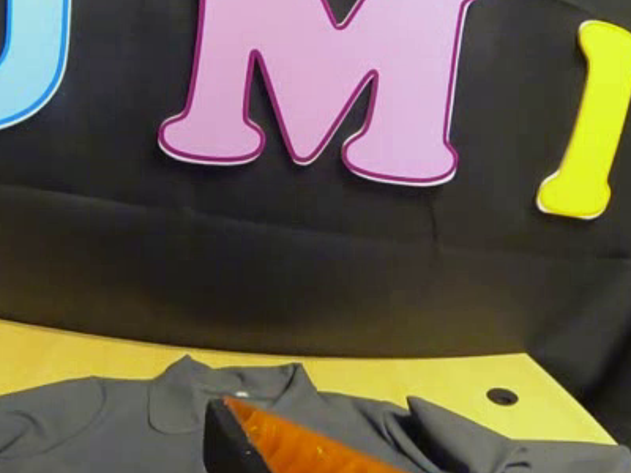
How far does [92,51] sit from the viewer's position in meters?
0.464

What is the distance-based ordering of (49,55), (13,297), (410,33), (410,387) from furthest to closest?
(410,387), (13,297), (410,33), (49,55)

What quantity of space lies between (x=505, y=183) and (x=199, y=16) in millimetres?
447

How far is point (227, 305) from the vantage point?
664mm

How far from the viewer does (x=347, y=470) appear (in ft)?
0.417

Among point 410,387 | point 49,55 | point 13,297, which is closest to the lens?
point 49,55

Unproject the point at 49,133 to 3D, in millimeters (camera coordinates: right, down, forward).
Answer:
(-293, -132, 496)

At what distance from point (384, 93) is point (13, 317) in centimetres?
59.4

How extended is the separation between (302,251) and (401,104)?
0.234 metres

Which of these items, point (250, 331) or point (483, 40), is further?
point (250, 331)

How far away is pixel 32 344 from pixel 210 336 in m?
0.245

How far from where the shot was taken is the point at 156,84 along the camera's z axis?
498mm

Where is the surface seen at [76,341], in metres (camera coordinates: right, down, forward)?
(-0.309, 0.169, 0.614)

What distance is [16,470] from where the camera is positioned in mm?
360

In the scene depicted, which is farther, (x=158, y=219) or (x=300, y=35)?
(x=158, y=219)

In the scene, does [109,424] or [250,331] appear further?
[250,331]

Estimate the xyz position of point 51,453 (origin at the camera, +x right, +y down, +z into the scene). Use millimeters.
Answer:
(-228, 250, 404)

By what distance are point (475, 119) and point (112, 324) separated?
1.846ft

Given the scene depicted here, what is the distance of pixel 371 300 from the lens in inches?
27.73

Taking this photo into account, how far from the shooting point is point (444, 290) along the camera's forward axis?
72.1 cm

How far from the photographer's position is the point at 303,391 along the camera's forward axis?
62.4 cm

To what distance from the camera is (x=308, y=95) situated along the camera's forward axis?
20.93 inches

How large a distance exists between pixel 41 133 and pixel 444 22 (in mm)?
487
